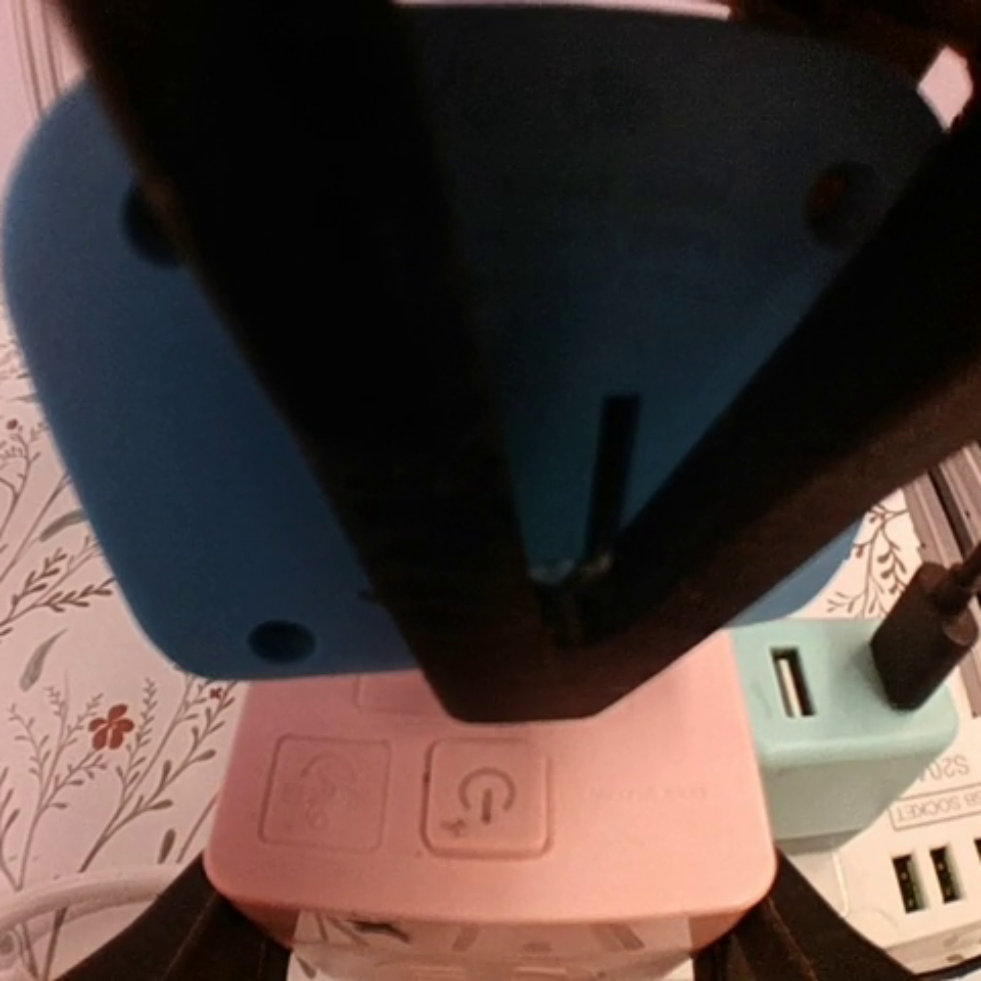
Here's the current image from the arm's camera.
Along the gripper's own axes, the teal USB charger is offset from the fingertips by 0.05 m right, 0.02 m up and 0.00 m back.
